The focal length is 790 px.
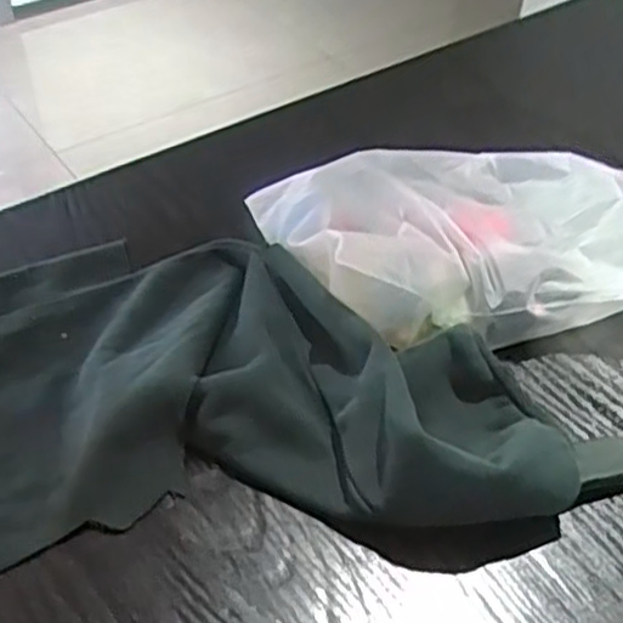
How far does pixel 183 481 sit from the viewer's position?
1.180ft

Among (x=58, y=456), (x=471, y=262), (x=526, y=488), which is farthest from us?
(x=471, y=262)

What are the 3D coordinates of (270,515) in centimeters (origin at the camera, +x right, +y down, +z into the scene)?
(-1.9, 9.2, 35.0)

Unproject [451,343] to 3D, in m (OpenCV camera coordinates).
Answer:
(0.067, 0.016, 0.382)

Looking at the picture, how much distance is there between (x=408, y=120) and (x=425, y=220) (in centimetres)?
19.6

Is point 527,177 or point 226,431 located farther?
point 527,177

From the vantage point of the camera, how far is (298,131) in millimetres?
581

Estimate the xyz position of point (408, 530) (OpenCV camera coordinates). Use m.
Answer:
(0.042, 0.096, 0.340)

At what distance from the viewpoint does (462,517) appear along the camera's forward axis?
337 millimetres

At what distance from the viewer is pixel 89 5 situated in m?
2.331

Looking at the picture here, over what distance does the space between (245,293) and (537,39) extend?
36.1cm

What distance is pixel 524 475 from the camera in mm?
318

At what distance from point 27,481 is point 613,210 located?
13.11 inches

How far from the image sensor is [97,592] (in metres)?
0.321

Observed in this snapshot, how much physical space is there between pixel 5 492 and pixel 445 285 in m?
0.237

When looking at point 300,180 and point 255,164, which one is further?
point 255,164

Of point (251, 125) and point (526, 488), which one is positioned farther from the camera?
point (251, 125)

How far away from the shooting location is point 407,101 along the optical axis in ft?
2.029

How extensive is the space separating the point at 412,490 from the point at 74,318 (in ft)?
0.690

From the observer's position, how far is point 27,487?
35.1 cm

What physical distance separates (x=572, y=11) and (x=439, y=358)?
412mm

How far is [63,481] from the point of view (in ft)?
1.156

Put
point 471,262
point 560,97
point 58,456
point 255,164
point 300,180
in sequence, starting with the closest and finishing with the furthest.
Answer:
point 58,456, point 471,262, point 300,180, point 255,164, point 560,97
